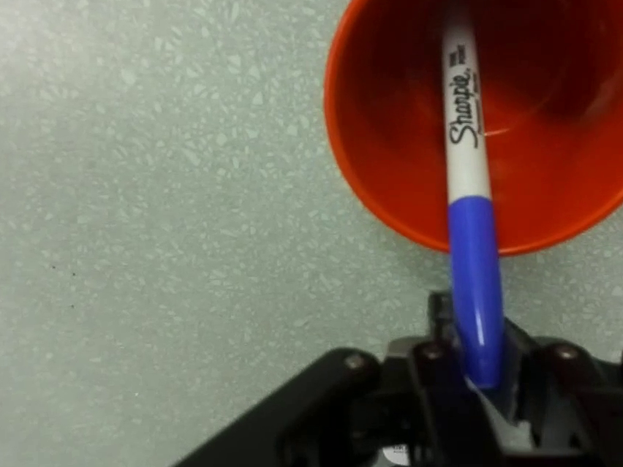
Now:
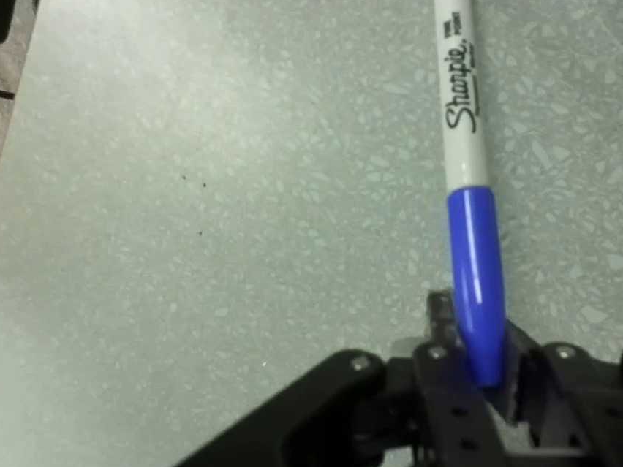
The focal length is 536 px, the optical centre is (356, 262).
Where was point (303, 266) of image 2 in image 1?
[164, 332]
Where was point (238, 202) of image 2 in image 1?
[106, 288]
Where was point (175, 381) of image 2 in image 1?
[54, 406]
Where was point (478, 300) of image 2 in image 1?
moved
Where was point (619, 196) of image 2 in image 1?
[367, 306]
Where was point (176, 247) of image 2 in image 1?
[49, 314]
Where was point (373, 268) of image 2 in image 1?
[218, 335]
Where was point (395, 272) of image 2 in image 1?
[234, 338]
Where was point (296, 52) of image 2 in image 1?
[149, 201]
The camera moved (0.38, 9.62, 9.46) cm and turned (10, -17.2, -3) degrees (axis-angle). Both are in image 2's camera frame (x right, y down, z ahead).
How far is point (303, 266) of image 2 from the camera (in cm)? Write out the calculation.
In image 1: (164, 332)
Lens distortion: small
Corrected for the turn = (164, 332) rotated by (-10, 17.2, 3) degrees = (323, 418)
Parallax in y = 418 - 266 = 152 px
Pixels from centre = 418 - 262 = 156 px
Depth = (focal length * move down - pixels from centre * move ahead) / parallax = (536 * 9.62 - 156 * 9.46) / 152 = (5156.32 - 1475.76) / 152 = 3680.56 / 152 = 24.2 cm
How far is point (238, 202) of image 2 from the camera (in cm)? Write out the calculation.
In image 1: (106, 288)
Lens distortion: small
Corrected for the turn = (106, 288) rotated by (-10, 17.2, 3) degrees = (276, 369)
Parallax in y = 369 - 202 = 167 px
Pixels from centre = 369 - 262 = 107 px
Depth = (focal length * move down - pixels from centre * move ahead) / parallax = (536 * 9.62 - 107 * 9.46) / 167 = (5156.32 - 1012.22) / 167 = 4144.1 / 167 = 24.8 cm
